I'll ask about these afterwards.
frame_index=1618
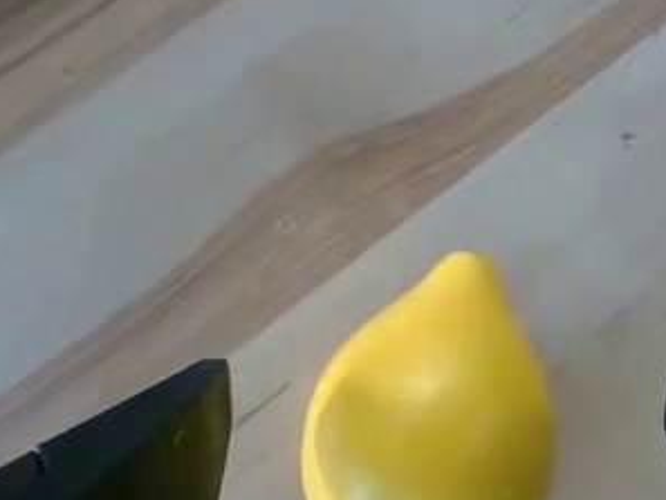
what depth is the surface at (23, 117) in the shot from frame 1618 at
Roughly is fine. Estimated at 15 cm.
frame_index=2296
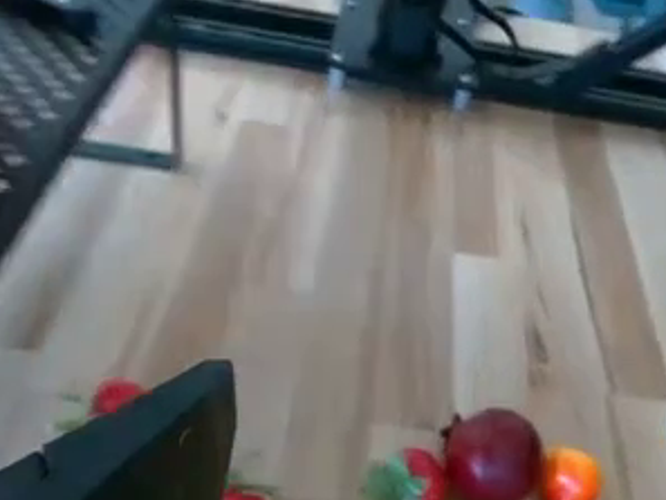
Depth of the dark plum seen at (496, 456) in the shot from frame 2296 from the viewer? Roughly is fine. I'd say 34 cm.
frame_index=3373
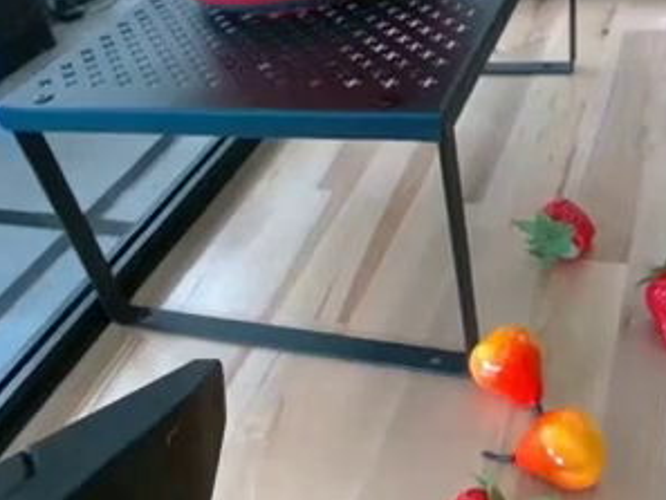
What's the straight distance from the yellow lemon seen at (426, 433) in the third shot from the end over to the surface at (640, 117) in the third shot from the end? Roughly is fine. Estimated: 9 cm.
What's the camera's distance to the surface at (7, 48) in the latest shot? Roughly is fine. Its depth is about 331 cm.
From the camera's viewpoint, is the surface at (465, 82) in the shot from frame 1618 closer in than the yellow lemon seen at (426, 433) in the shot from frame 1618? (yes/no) no
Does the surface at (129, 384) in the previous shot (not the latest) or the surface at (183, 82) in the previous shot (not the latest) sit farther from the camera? The surface at (183, 82) in the previous shot (not the latest) is deeper.
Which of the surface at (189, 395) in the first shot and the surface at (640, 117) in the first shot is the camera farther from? My answer is the surface at (640, 117) in the first shot.
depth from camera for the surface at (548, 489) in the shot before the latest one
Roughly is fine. The depth is 35 cm.
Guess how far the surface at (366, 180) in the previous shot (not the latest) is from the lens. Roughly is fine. Depth: 56 cm.
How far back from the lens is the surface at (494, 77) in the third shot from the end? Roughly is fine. Its depth is about 16 cm.
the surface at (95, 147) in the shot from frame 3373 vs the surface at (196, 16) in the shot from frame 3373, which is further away The surface at (95, 147) in the shot from frame 3373 is the farther one.
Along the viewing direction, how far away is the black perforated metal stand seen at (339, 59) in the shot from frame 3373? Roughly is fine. 31 cm or so.
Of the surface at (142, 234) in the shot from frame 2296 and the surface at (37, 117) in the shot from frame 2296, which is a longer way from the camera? The surface at (142, 234) in the shot from frame 2296 is further away.
